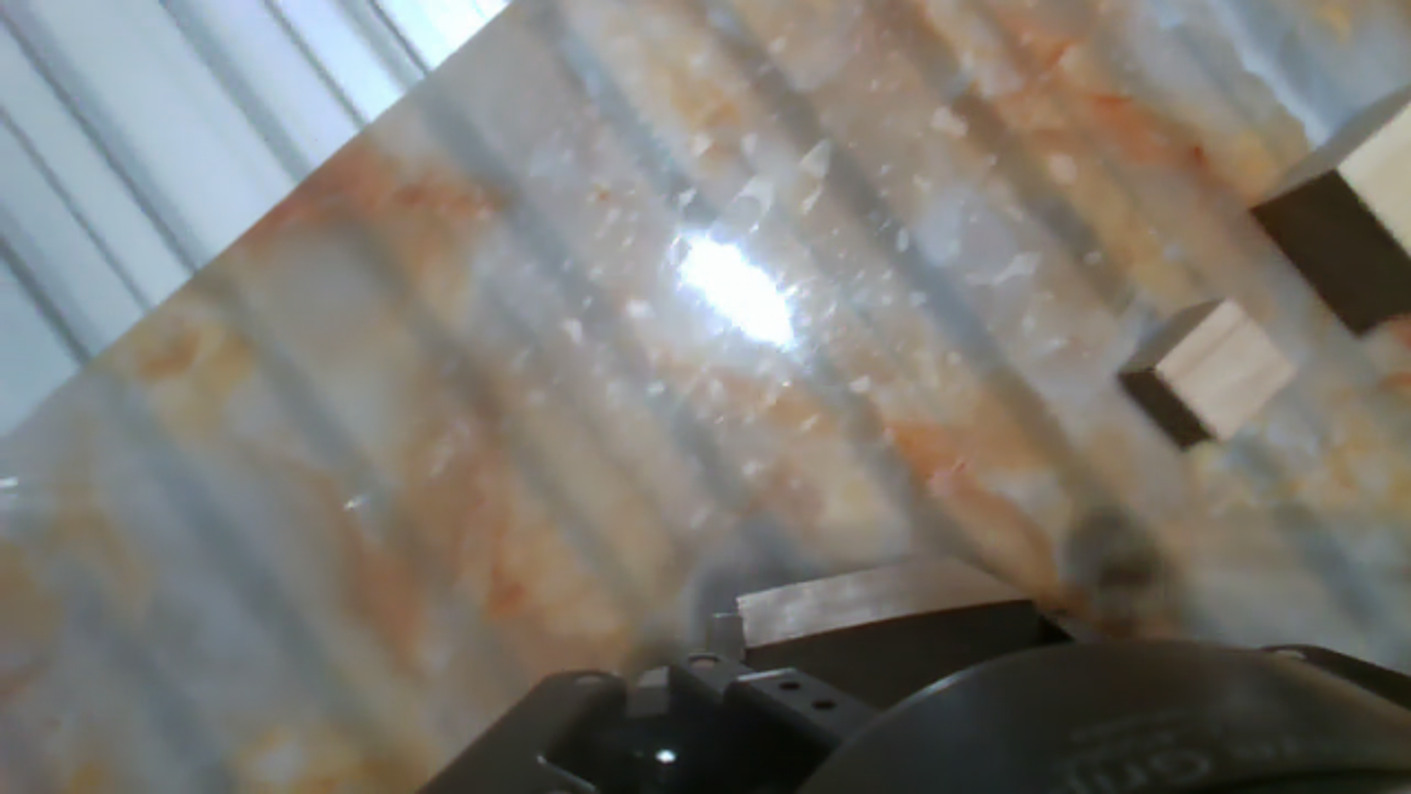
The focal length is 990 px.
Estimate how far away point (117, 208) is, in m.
0.323
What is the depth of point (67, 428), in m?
0.319
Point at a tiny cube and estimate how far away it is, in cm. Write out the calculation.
Pixel: (1202, 376)
Edges: (1156, 419), (1257, 324)
Size in the image = √((1257 − 1156)² + (419 − 324)²) = 139 px
Real size ≈ 4.0 cm
Depth = focal length × real size ÷ size in the image = 990 × 4.0 ÷ 139 = 28.5 cm
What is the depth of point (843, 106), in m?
0.322
